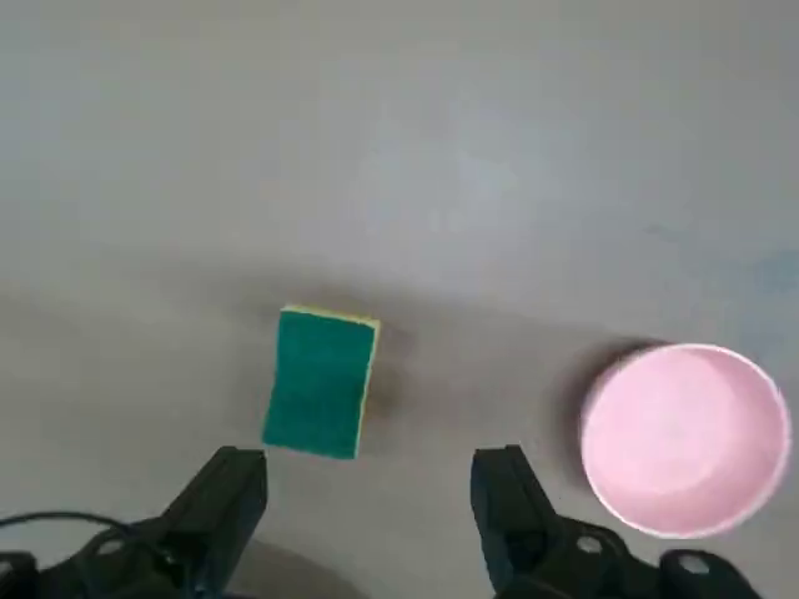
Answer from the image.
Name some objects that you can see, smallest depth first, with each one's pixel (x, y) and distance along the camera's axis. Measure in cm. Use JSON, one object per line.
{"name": "green sponge", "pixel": [323, 361], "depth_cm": 34.2}
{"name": "pink bowl", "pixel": [678, 441], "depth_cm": 35.6}

